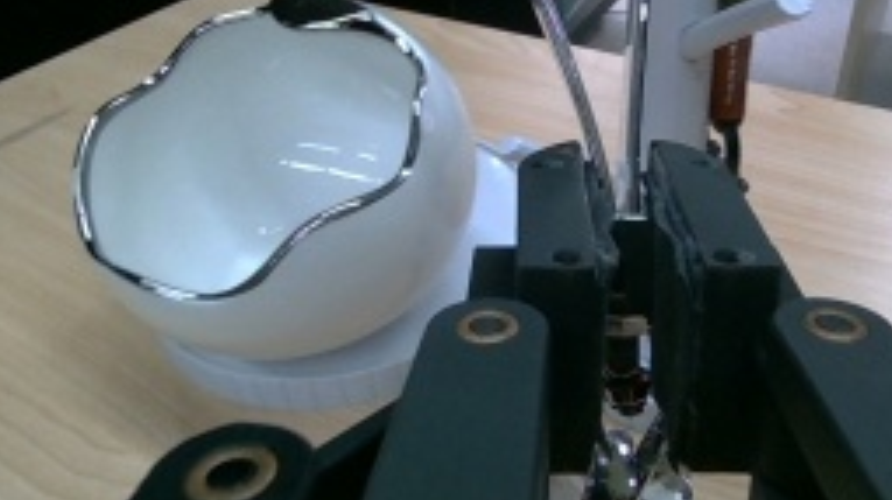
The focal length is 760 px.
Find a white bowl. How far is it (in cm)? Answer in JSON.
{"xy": [274, 169], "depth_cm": 30.8}
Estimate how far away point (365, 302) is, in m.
0.236
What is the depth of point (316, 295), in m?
0.223
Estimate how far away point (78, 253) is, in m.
0.342
